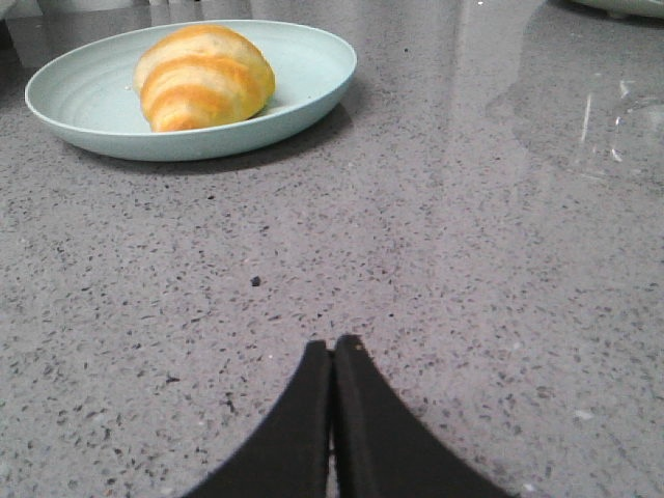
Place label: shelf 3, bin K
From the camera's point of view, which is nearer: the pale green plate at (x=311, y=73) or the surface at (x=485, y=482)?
Going with the surface at (x=485, y=482).
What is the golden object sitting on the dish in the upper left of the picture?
It is a bread roll that looks like a croissant.
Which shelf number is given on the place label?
The label gives shelf 3.
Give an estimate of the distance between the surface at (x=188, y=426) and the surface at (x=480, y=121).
~23.7cm
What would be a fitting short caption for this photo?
Pastry on a plate on a speckled countertop
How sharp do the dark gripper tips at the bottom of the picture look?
Blurry and out of focus
